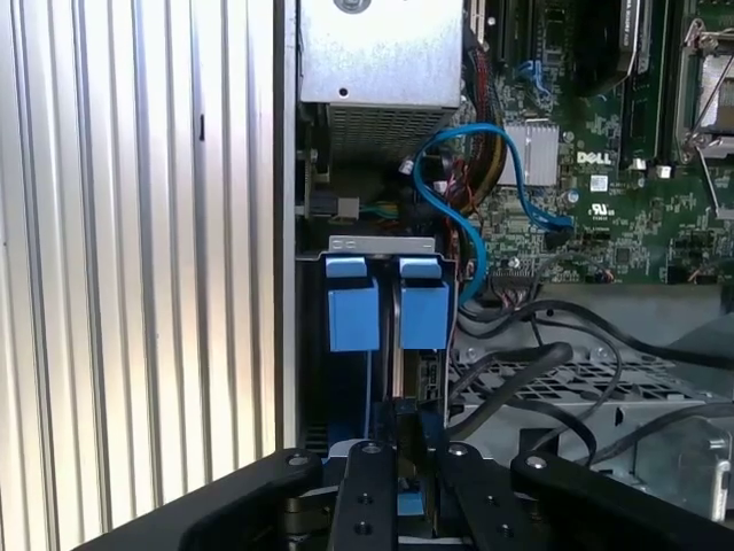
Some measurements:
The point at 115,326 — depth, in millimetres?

About 328 mm.

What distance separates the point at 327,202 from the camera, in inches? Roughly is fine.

About 8 in.

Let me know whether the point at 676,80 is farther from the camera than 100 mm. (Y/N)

Y.

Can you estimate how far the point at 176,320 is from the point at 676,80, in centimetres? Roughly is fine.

About 40 cm.

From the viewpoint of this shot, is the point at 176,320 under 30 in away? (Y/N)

Y.

